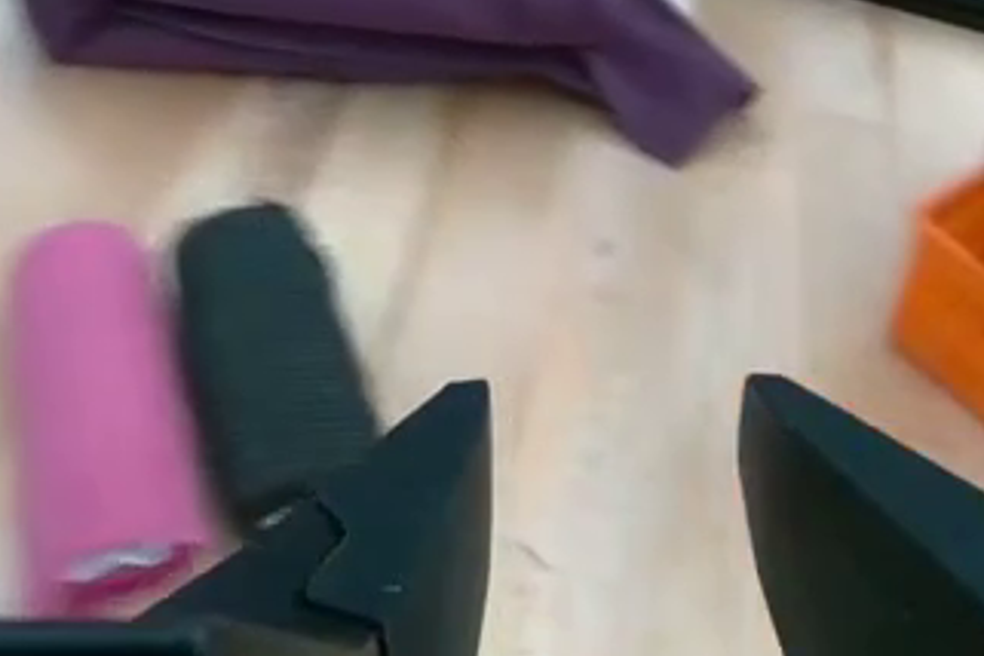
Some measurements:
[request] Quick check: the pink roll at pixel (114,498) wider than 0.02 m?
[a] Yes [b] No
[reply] a
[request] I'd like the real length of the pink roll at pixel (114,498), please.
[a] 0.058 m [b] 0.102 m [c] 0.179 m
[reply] b
